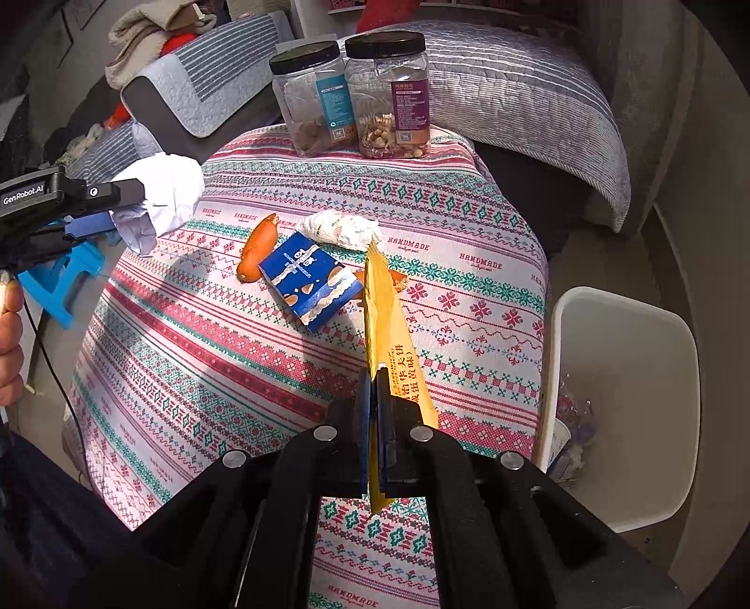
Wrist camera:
the white bin/the box at pixel (308, 278) farther from lens: the white bin
estimated width of the box at pixel (308, 278): 0.054 metres
Euclidean the white bin at pixel (613, 367)–the box at pixel (308, 278): 0.393 metres
